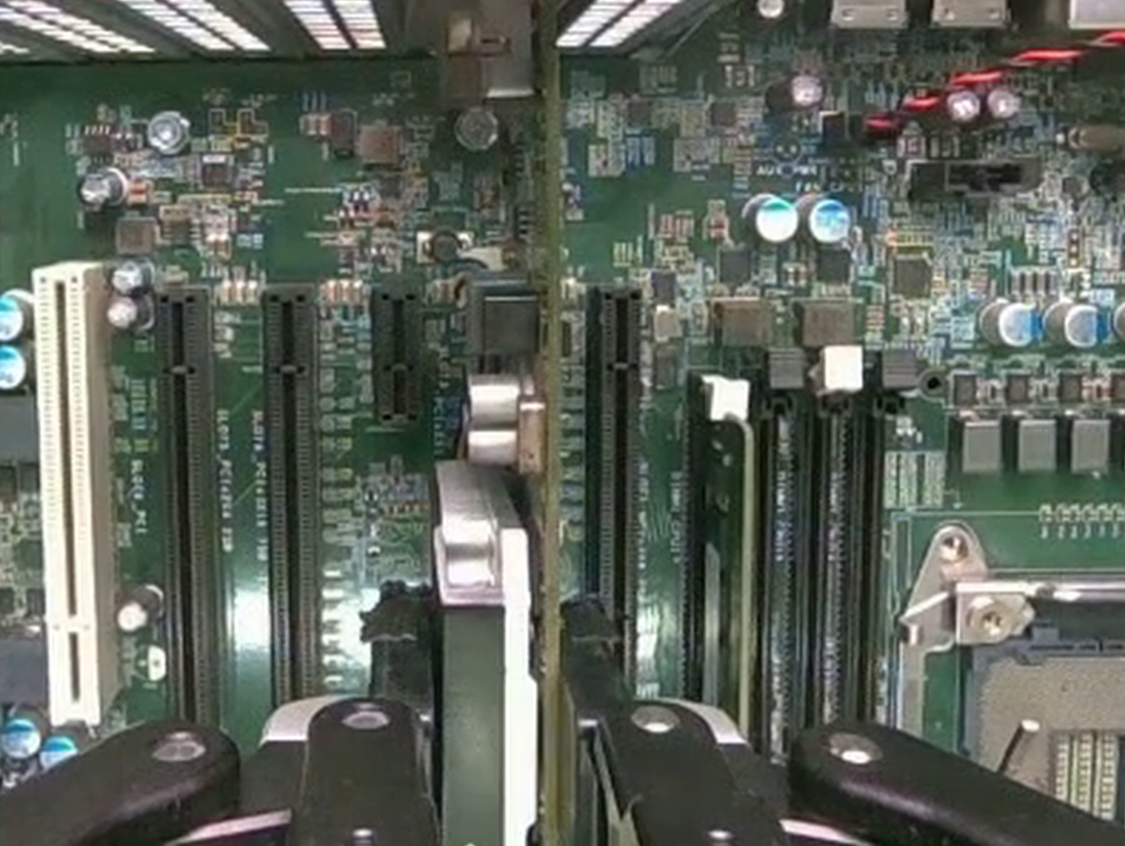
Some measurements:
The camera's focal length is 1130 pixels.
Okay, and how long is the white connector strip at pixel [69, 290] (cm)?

about 8.6 cm

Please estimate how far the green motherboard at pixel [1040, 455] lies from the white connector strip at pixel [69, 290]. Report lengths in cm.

about 18.3 cm

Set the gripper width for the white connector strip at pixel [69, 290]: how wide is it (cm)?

about 1.3 cm

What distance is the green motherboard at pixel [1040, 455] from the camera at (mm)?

about 211 mm

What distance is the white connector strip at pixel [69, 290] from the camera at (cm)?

about 20.2 cm

